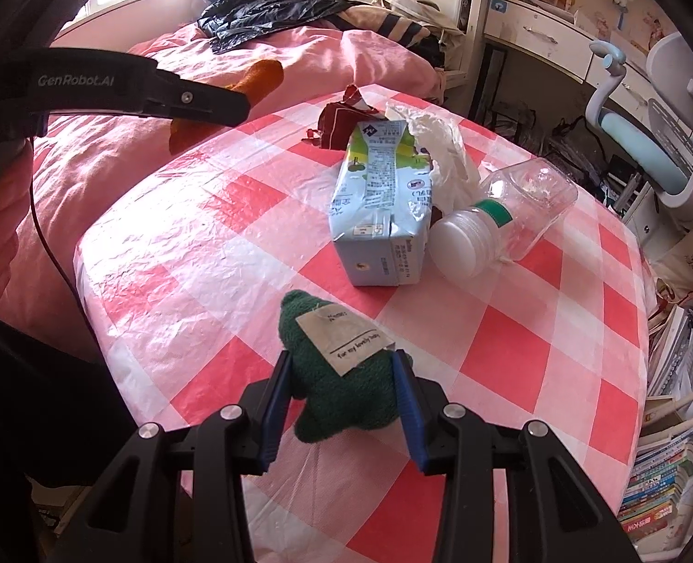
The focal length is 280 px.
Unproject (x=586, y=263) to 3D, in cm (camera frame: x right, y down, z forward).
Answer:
(22.8, -1.9, 19.8)

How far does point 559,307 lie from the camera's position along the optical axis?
0.555 ft

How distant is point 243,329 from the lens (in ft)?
0.49

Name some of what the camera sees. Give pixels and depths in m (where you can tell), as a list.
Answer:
- green sock [337, 386]: 0.099 m
- milk carton [380, 215]: 0.137 m
- clear plastic bottle [513, 215]
- red-and-white checked table [232, 237]: 0.187 m

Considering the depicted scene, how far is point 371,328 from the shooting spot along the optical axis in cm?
11.9

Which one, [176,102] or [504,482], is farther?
[504,482]

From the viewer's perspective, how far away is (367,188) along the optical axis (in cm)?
16.9

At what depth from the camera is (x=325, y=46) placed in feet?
1.38

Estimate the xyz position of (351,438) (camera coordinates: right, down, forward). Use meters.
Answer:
(0.002, 0.073, 0.119)

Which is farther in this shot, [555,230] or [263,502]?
[555,230]

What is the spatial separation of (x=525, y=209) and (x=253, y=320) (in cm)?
18.2

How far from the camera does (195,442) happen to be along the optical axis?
6.4 cm

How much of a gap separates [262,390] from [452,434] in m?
0.06

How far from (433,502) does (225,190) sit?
10.21 inches

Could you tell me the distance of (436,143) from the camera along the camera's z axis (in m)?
0.15

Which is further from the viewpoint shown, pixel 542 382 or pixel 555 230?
pixel 555 230

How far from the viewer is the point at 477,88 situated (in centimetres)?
90.8

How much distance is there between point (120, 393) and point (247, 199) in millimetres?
170
